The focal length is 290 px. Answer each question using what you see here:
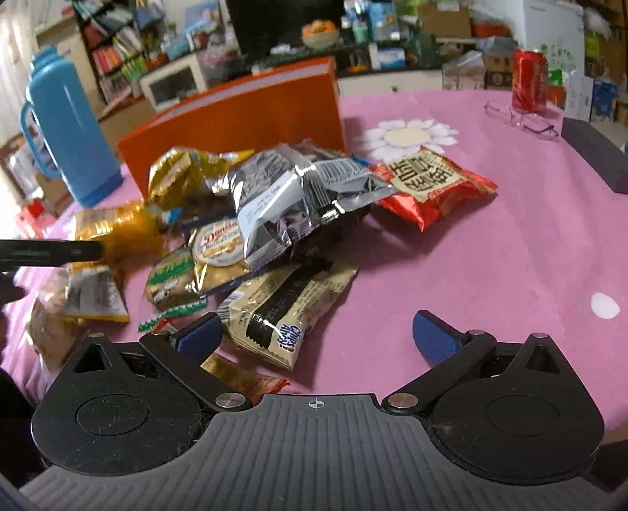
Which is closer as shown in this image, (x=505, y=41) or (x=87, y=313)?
(x=87, y=313)

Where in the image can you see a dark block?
(596,153)

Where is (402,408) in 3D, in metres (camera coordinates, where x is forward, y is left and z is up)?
(0.055, -0.018, -0.035)

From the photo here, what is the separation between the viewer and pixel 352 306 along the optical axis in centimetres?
17.4

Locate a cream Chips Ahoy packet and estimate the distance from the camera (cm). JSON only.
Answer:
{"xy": [283, 310], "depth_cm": 15.2}

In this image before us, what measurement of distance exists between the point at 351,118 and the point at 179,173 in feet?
1.00

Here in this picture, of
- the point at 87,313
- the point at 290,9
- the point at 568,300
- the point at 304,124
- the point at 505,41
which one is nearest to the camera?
the point at 568,300

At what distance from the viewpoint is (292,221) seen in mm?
165

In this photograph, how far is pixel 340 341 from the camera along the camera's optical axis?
0.16 metres

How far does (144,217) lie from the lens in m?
0.24

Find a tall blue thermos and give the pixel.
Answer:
[66, 137]

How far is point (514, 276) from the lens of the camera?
0.523 ft

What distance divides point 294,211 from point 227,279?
2.49 inches

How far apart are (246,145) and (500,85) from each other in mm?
1685

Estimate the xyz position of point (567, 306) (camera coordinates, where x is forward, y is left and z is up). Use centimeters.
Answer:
(13.1, -15.4, -3.8)

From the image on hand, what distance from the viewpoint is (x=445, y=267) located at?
0.590ft

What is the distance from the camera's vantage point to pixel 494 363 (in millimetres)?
74

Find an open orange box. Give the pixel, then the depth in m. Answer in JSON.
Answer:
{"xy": [243, 114], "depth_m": 0.279}

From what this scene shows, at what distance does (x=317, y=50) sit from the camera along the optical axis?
1382 millimetres

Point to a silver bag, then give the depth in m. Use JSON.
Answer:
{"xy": [298, 196], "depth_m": 0.166}

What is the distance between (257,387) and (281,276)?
69 mm

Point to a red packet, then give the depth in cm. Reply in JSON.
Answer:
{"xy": [431, 184], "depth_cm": 20.3}

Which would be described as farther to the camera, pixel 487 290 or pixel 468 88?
pixel 468 88
